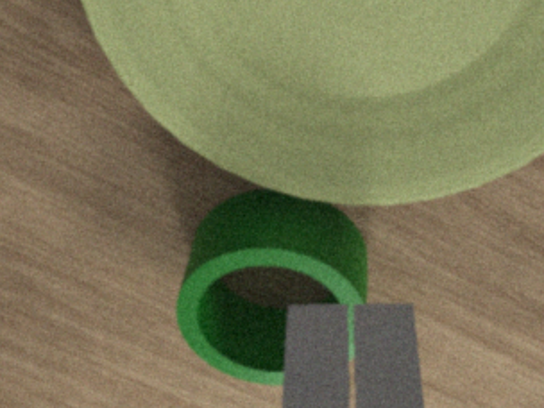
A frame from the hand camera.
Query: Is the camera closer to the spot at pixel (x=503, y=258) than to the spot at pixel (x=240, y=2)?
Result: Nope.
Query: Is the spot at pixel (x=437, y=92) more than 30 cm from where the picture was taken?
Result: Yep.
Query: Distance of the spot at pixel (x=6, y=29) relative to the spot at pixel (x=437, y=92)? Roughly is fine.
Result: I get 20 cm.
Query: How far from the spot at pixel (x=240, y=2) is the spot at pixel (x=503, y=258)? Roughly is fine.
Result: I'd say 20 cm.
Query: Range to the spot at pixel (x=6, y=29)? Roughly is fine.
Result: The depth is 40 cm.
